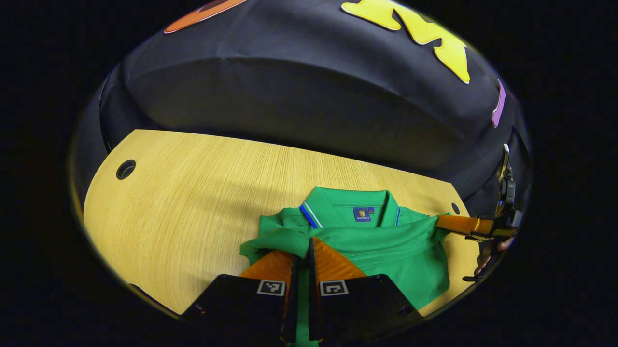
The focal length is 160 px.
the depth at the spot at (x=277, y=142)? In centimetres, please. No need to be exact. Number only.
29
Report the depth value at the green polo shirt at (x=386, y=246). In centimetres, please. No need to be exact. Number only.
17
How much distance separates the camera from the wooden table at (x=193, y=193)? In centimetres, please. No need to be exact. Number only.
16
